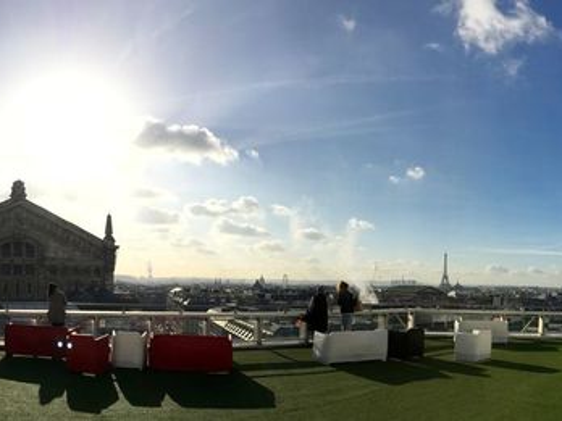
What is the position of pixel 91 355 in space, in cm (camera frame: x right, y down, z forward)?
(-375, 290, 1300)

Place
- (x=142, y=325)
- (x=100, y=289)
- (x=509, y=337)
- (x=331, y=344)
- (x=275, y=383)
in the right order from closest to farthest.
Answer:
(x=275, y=383), (x=331, y=344), (x=142, y=325), (x=509, y=337), (x=100, y=289)

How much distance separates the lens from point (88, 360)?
512 inches

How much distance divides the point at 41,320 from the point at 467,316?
14063 mm

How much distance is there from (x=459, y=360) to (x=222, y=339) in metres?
6.52

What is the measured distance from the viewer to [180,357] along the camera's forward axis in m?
13.6

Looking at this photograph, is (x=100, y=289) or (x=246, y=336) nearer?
(x=246, y=336)

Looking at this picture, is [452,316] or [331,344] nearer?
[331,344]

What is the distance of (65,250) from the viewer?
5547cm

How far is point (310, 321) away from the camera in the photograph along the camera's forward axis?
17.0 m

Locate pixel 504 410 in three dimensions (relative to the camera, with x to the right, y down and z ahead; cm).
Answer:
(334, 308, 1121)

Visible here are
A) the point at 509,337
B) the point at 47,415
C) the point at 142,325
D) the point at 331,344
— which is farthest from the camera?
the point at 509,337

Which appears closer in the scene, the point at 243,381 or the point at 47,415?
the point at 47,415

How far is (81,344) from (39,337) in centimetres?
220

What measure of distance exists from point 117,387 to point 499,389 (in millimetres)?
6928

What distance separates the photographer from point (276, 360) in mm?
15731

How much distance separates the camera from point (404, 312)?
23.3 metres

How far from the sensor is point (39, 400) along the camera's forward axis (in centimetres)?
1038

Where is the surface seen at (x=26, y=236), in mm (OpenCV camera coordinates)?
(-21157, 2194, 53882)

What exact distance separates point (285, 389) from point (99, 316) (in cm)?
671

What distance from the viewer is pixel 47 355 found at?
1471cm

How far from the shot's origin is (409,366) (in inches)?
622

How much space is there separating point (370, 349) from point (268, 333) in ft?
12.3
